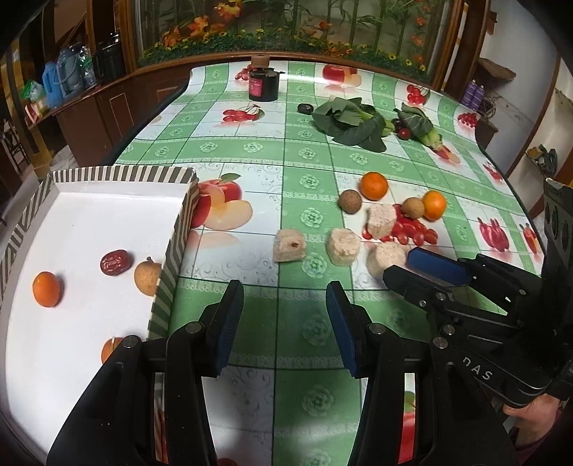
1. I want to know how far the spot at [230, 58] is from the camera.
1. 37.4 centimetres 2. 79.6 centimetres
2
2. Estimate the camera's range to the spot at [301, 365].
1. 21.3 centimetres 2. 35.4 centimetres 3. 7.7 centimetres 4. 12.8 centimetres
4
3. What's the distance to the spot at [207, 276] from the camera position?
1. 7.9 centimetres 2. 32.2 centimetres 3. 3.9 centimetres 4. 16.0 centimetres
4
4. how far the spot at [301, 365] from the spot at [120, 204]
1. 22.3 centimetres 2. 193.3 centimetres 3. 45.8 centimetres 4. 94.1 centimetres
1
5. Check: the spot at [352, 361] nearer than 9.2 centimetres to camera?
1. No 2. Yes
2
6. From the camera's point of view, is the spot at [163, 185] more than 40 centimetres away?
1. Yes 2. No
2
